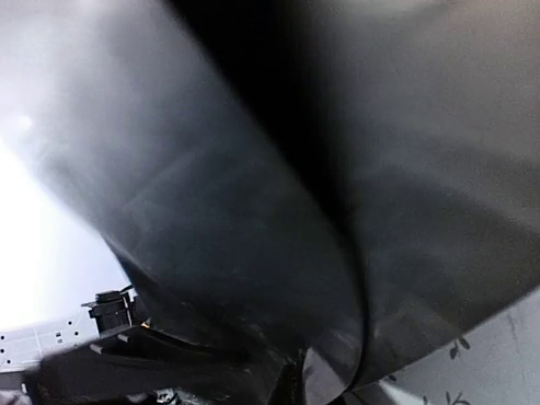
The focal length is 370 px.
<question>Let me know the depth of the paper at (385, 199). Answer in a sentence.</question>
<answer>I'd estimate 6.3 centimetres.</answer>
<question>camera to the point at (208, 353) longer than camera to the point at (438, 335)?</question>
<answer>Yes</answer>
<question>Compute the depth of the point at (89, 393) in camera coordinates. Tell me briefly.</question>
<answer>Roughly 12.8 centimetres from the viewpoint.</answer>
<question>Judge whether the point at (39, 323) lies more than 70 centimetres away from the camera.</question>
<answer>No</answer>
<question>Which is further off, the point at (268, 344) or the point at (385, 168)? Tell me briefly.</question>
<answer>Farther: the point at (268, 344)</answer>
<question>How far does the point at (397, 228) lie from the point of view of this shot? Answer in a sentence.</question>
<answer>It's about 6.3 centimetres away.</answer>
<question>From the paper at (385, 199), how far is the point at (89, 393)? Answer in a sentence.</question>
<answer>I'd say 13.9 centimetres.</answer>
